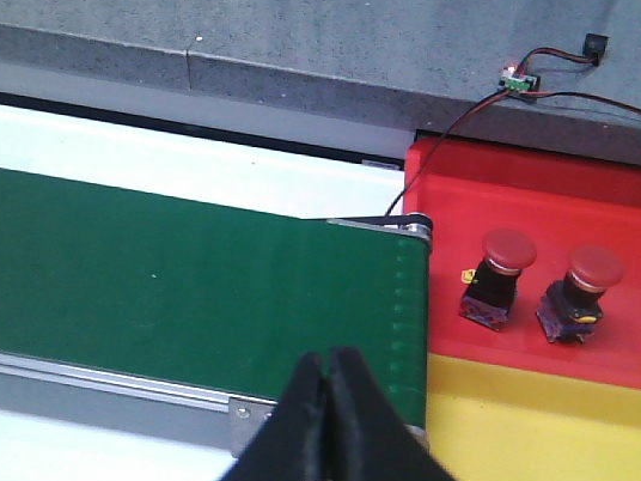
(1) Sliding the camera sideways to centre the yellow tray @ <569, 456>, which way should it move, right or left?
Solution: right
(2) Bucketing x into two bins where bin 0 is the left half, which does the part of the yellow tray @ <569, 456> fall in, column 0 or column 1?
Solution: column 1
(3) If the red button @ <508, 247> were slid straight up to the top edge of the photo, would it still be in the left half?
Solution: no
